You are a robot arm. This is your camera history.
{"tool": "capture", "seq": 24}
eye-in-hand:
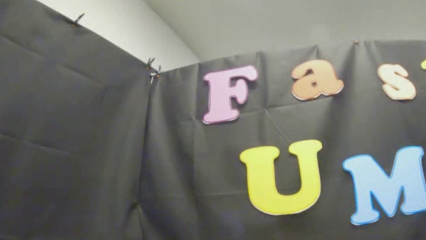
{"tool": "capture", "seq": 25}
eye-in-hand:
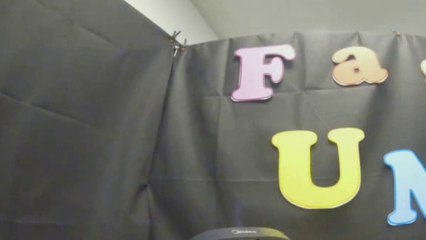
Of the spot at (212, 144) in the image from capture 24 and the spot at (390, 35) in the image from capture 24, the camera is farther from the spot at (390, 35) in the image from capture 24.
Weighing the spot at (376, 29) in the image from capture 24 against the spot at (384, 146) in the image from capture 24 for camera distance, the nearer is the spot at (384, 146) in the image from capture 24.
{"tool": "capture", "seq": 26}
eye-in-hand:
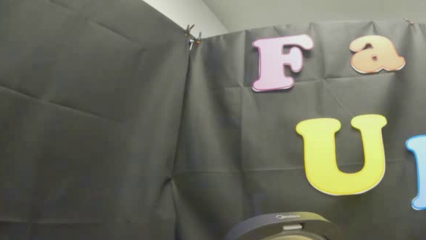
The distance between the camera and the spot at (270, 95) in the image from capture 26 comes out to 0.98 m.
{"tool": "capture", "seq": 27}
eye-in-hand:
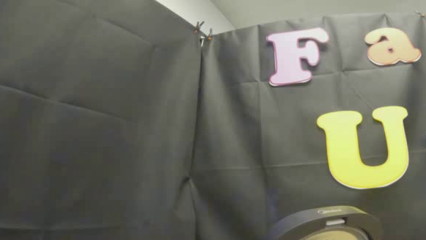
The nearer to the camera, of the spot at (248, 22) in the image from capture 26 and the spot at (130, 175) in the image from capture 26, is the spot at (130, 175) in the image from capture 26.
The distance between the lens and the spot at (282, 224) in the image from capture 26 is 0.32 m.
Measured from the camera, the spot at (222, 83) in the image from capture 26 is 1.12 m away.
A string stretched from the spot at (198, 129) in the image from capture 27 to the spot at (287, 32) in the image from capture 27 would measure 0.70 m.
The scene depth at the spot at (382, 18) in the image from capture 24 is 1.98 m.
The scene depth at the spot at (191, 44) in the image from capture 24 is 3.16 m.
